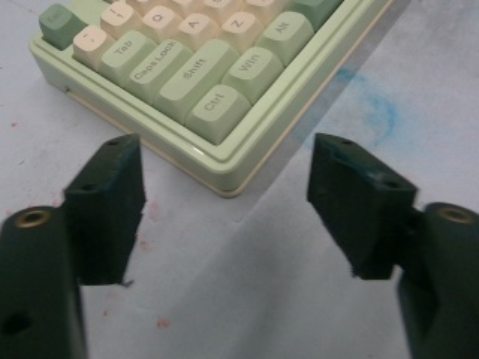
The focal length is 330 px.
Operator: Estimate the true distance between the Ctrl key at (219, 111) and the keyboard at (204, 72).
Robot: 21 mm.
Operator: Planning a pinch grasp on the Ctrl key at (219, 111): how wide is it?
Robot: 22 mm.
